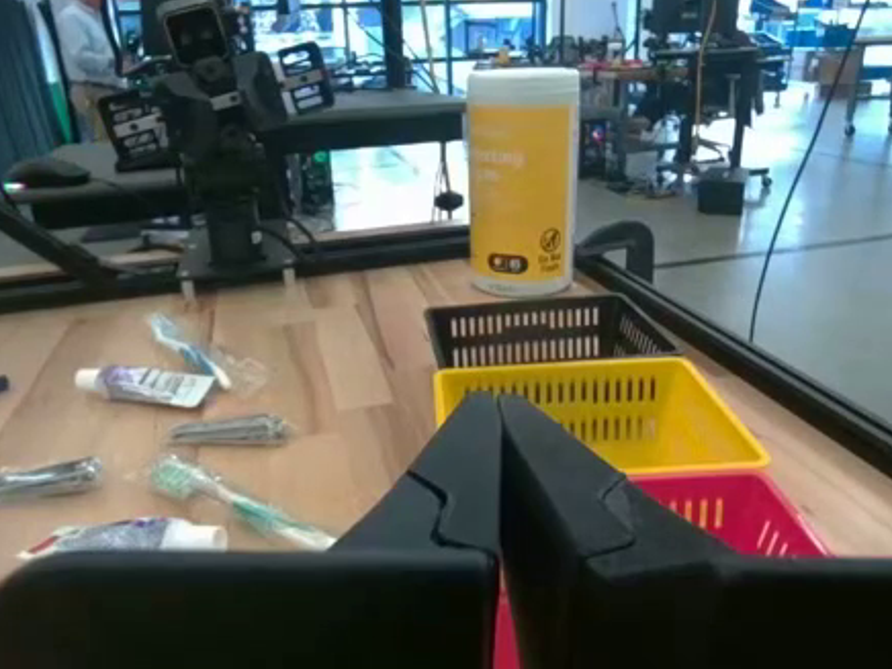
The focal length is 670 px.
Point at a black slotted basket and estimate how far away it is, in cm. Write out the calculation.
Position in the image: (590, 328)
Endpoints: (429, 337), (654, 323)
Apparent size = √((654 - 429)² + (337 - 323)²) = 225 px
Physical size ≈ 16.1 cm
Distance = focal length × physical size / apparent size = 670 × 16.1 / 225 = 47.9 cm
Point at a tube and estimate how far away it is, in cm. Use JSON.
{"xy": [125, 383], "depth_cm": 48.4}
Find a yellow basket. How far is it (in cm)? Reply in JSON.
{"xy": [639, 406], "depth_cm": 40.5}
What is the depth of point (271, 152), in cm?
103.6
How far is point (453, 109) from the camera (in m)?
1.084
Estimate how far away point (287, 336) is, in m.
0.591
